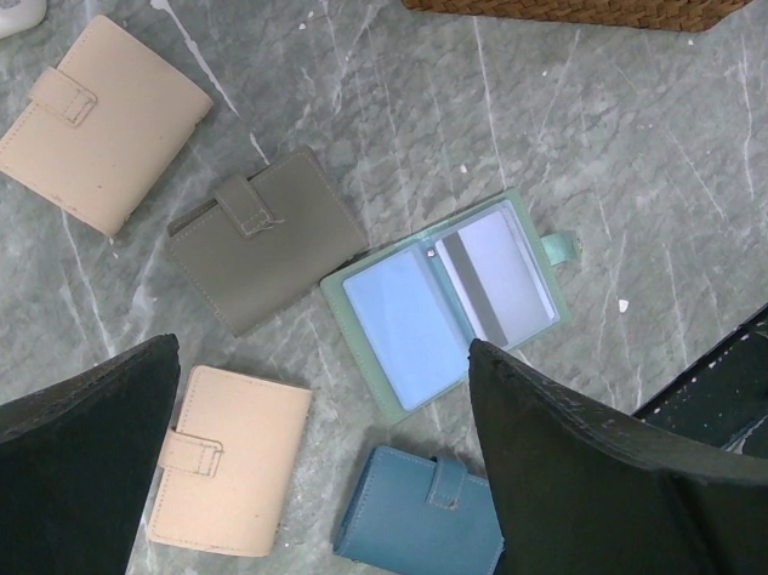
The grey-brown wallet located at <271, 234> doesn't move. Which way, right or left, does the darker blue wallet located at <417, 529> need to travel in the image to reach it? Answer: left
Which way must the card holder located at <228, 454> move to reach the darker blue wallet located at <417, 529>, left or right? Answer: right
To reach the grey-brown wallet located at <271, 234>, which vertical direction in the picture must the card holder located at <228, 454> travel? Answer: up
